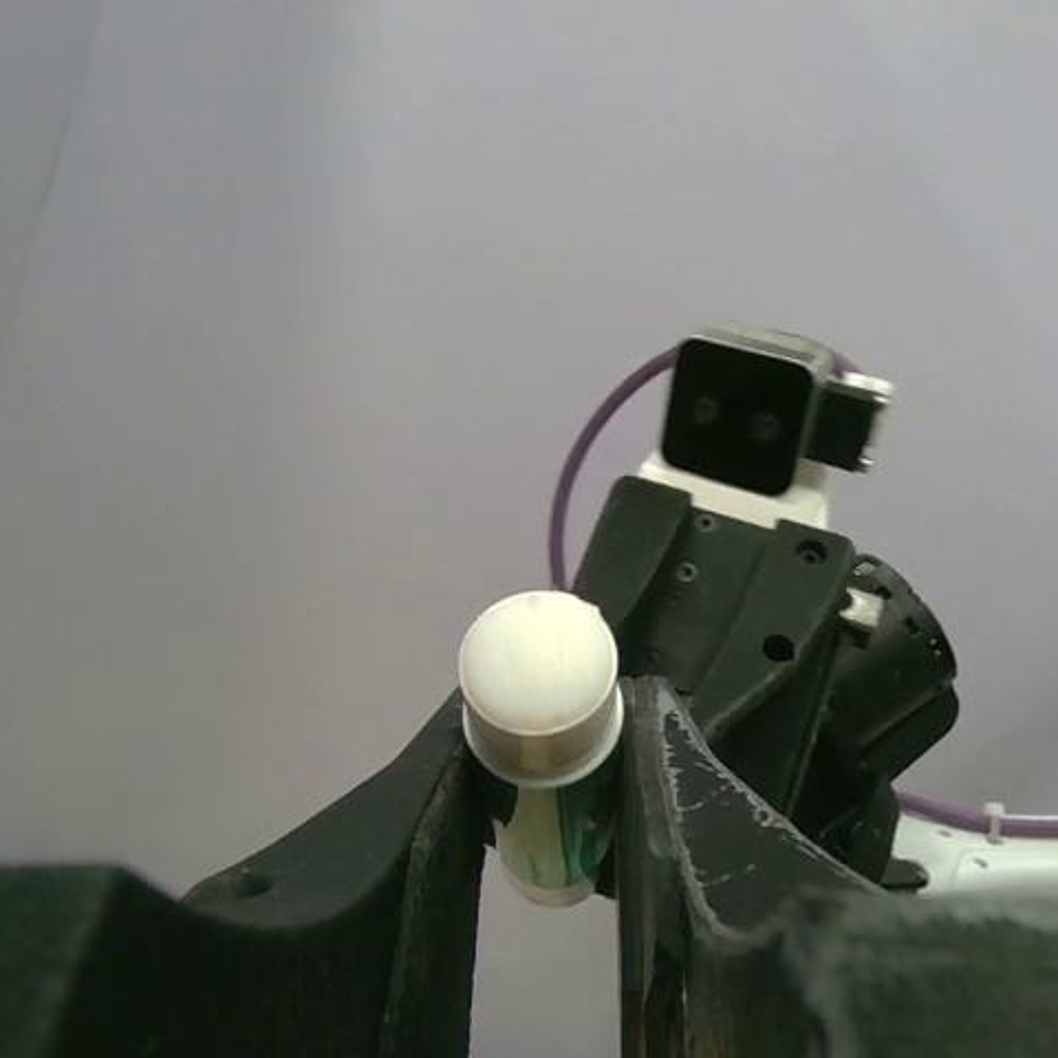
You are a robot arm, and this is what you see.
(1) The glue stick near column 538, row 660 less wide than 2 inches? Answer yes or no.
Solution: yes
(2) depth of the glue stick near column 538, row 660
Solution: 10.7 centimetres
